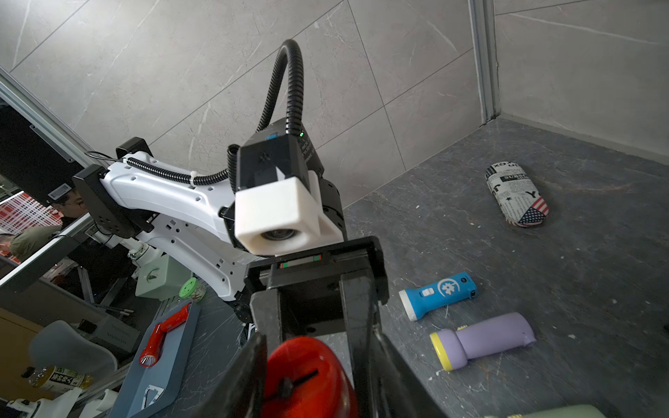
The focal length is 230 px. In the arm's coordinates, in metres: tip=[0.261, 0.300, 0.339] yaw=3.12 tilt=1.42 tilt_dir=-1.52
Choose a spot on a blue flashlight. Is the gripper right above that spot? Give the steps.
Blue flashlight: pixel (438, 294)
Where the gripper would land: below the picture
Offset right in the picture ~ 0.063 m
Offset up in the picture ~ 0.185 m
Picture right, in the arm's axes = (cos(yaw), sin(yaw)) = (cos(3.12), sin(3.12)) = (-1.000, 0.022)
Picture up, in the arm's axes = (-sin(yaw), cos(yaw)) = (-0.022, -1.000)
Move = offset right * picture right + offset up * picture up = 0.063 * (-1.000, 0.022) + 0.185 * (-0.022, -1.000) = (-0.067, -0.184) m
Goal = tip + move = (0.261, 0.300) + (-0.067, -0.184) = (0.194, 0.116) m
Distance to move = sqrt((-0.067)**2 + (-0.184)**2) = 0.196 m
Lined up (within 0.02 m)? 0.196 >= 0.02, so no
